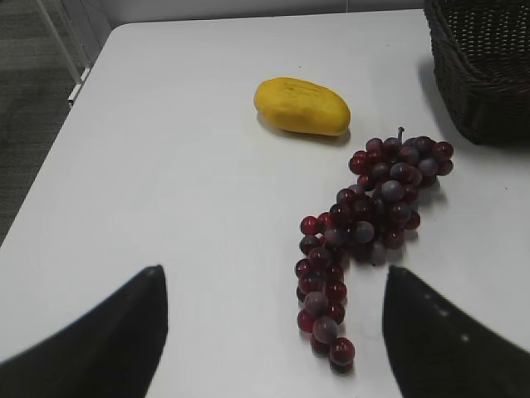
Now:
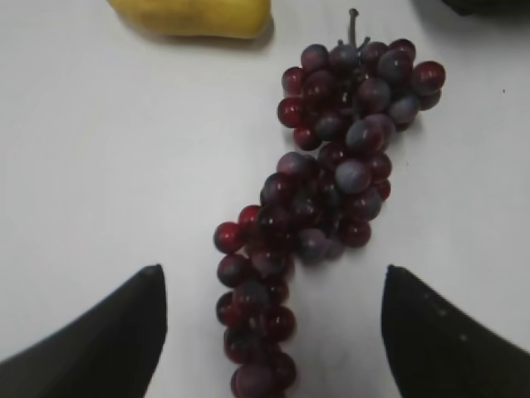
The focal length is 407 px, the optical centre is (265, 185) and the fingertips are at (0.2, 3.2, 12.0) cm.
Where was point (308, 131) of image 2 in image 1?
[367, 177]
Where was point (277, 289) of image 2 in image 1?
[336, 270]
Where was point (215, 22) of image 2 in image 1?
[317, 123]
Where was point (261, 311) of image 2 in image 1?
[325, 268]
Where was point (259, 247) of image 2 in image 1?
[329, 227]
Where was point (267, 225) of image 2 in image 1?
[336, 213]
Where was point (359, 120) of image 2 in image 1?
[398, 163]
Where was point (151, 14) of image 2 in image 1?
[282, 114]
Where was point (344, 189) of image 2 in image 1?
[386, 197]
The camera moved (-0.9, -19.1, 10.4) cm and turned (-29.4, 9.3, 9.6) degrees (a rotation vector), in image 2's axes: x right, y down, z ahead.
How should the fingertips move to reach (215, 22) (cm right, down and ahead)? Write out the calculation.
In image 1: (317, 123)
Lens distortion: small
Without the rotation = (317, 123) rotated by (29.4, -9.3, -9.6) degrees = (219, -136)
Disparity in y = -136 − 22 = -158 px
Pixels from centre = -136 − 185 = -321 px
Depth = (focal length × move down − pixels from centre × move ahead) / disparity = (407 × (-19.1) − (-321) × 10.4) / (-158) = (-7773.7 − (-3338.4)) / (-158) = -4435.3 / (-158) = 28.1 cm
Right of the camera = (x − centre x) × depth / focal length = (215 − 265) × 28.1 / 407 = -3.5 cm
Down from the camera = (y − centre y) × depth / focal length = (22 − 185) × 28.1 / 407 = -11.3 cm
From the fingertips = (right, down, depth) − fingertips = (-3.5, -11.3, 28.1) − (0.2, 3.2, 12.0) = (-3.7, -14.5, 16.1) cm
If I closed now, would that point be between the fingertips? no
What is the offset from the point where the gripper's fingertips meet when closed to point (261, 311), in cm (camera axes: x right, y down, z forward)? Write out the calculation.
In image 1: (325, 268)
Lens distortion: small
Without the rotation = (325, 268) rotated by (29.4, -9.3, -9.6) degrees = (253, 49)
Disparity in y = 49 − 311 = -262 px
Pixels from centre = 49 − 185 = -136 px
Depth = (focal length × move down − pixels from centre × move ahead) / disparity = (407 × (-19.1) − (-136) × 10.4) / (-262) = (-7773.7 − (-1414.4)) / (-262) = -6359.3 / (-262) = 24.3 cm
Right of the camera = (x − centre x) × depth / focal length = (261 − 265) × 24.3 / 407 = -0.2 cm
Down from the camera = (y − centre y) × depth / focal length = (311 − 185) × 24.3 / 407 = 7.5 cm
From the fingertips = (right, down, depth) − fingertips = (-0.2, 7.5, 24.3) − (0.2, 3.2, 12.0) = (-0.4, 4.3, 12.3) cm
If I closed now, would that point be between the fingertips? no
